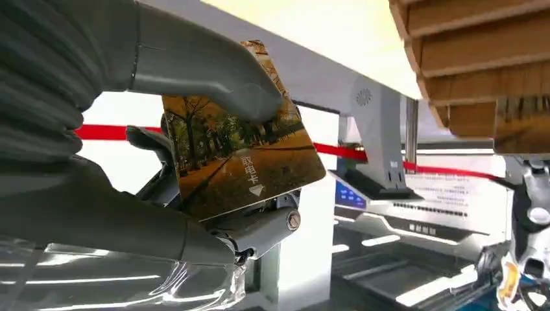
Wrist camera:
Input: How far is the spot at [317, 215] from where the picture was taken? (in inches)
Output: 153.2 inches
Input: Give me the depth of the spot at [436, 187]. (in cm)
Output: 715.7 centimetres
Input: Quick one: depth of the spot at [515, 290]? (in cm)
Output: 165.8 centimetres
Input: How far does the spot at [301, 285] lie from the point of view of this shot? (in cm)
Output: 369.7 centimetres
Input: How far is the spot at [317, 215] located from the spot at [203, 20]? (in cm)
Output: 286.5 centimetres
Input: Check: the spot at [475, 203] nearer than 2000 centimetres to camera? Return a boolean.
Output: True
